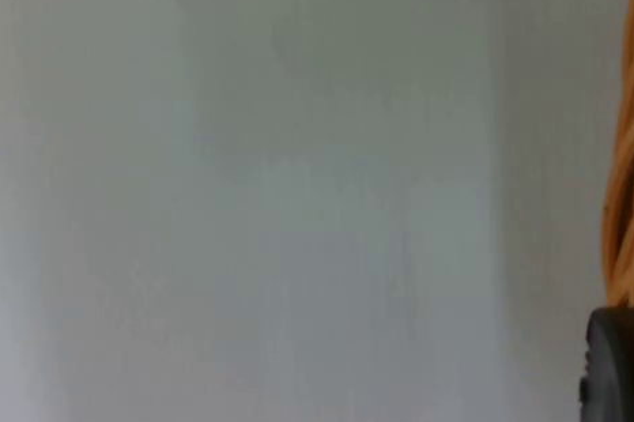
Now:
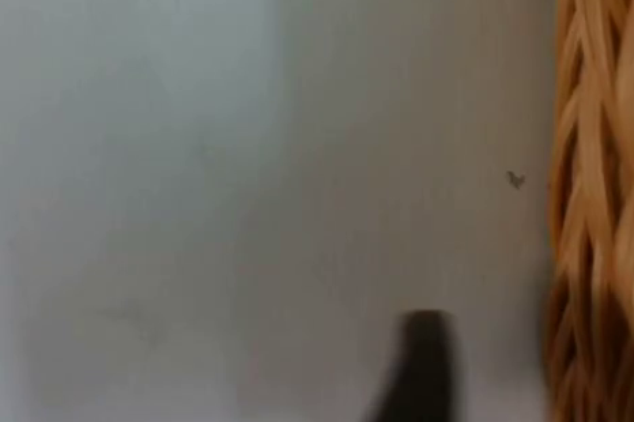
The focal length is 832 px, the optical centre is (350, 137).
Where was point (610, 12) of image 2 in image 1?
moved
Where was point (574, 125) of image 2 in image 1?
moved
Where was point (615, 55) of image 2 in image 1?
moved
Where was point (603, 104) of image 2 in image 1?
moved
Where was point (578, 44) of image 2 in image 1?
moved
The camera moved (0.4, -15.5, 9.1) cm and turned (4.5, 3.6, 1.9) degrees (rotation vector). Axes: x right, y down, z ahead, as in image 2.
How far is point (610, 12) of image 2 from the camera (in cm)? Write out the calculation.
In image 1: it moved, so can't triangulate
Depth by eye: about 11.0 cm
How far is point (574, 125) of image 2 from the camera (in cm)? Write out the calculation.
In image 1: it moved, so can't triangulate
Depth by eye: about 12.2 cm
